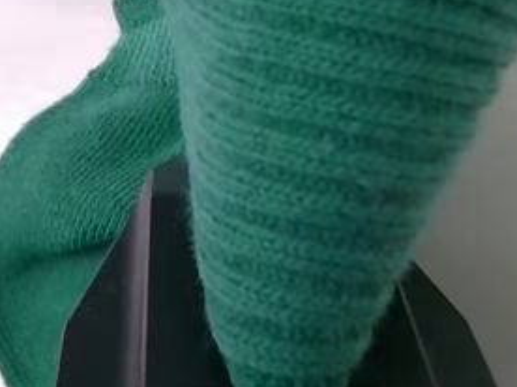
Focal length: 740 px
Question: distance camera the green knit near column 307, row 116
Answer in centimeters. Roughly is fine. Use a full sentence.
Answer: The estimated depth of the green knit near column 307, row 116 from the camera is 5 cm.

Question: distance camera point column 235, row 360
Answer in centimeters. Roughly is fine. Use a full sentence.
Answer: The estimated depth of point column 235, row 360 from the camera is 6 cm.

Question: distance camera point column 336, row 96
Answer in centimeters. Roughly is fine. Use a full sentence.
Answer: The estimated depth of point column 336, row 96 from the camera is 5 cm.

Question: distance camera point column 139, row 152
Answer in centimeters. Roughly is fine. Use a full sentence.
Answer: The estimated depth of point column 139, row 152 from the camera is 11 cm.

Question: distance camera point column 251, row 112
Answer in centimeters. Roughly is fine. Use a full sentence.
Answer: The estimated depth of point column 251, row 112 from the camera is 6 cm.

